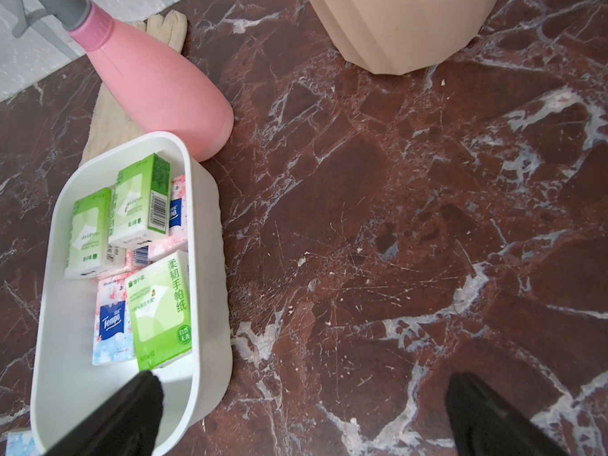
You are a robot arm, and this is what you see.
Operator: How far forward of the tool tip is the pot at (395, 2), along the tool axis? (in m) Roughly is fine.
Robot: 0.18 m
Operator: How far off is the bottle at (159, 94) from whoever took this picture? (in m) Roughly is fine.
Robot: 0.27 m
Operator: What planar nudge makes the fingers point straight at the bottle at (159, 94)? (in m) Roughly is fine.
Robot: 0.13 m left, 0.05 m up
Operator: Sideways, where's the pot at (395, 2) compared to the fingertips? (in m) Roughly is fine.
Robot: 0.06 m right
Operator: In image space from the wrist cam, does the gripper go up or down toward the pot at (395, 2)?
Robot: up
